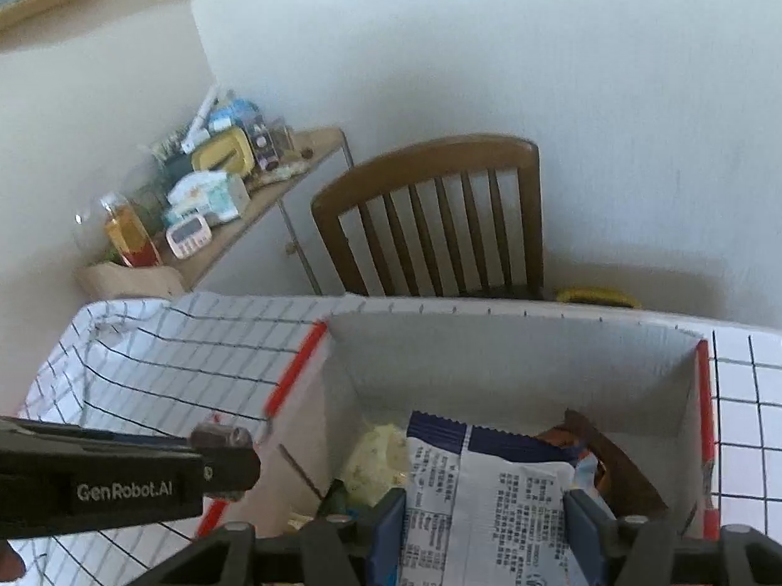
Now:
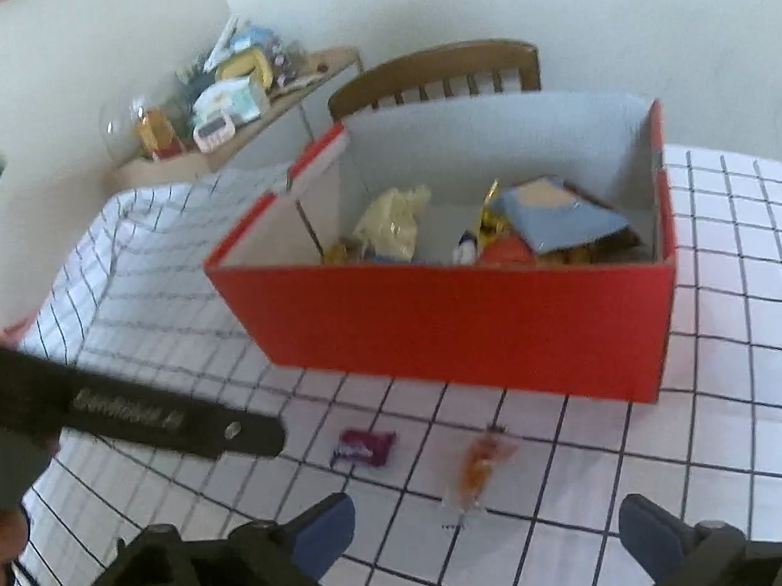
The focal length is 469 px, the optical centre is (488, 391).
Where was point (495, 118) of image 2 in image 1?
[511, 338]
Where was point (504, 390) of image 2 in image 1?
out of view
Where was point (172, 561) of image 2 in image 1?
on the gripper
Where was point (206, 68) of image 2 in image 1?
[183, 148]
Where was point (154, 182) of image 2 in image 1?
[126, 289]
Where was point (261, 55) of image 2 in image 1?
[242, 136]
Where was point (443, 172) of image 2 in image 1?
[446, 385]
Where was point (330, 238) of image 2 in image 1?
[319, 465]
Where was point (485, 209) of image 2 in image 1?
hidden
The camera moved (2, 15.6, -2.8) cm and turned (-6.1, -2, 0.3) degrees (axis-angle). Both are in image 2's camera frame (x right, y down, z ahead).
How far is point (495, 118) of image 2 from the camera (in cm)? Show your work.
In image 1: (511, 338)
Lens distortion: too large to triangulate
Depth ~ 33.9 cm
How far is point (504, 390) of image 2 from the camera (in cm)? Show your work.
In image 1: out of view, so can't triangulate
Depth ~ 29.0 cm
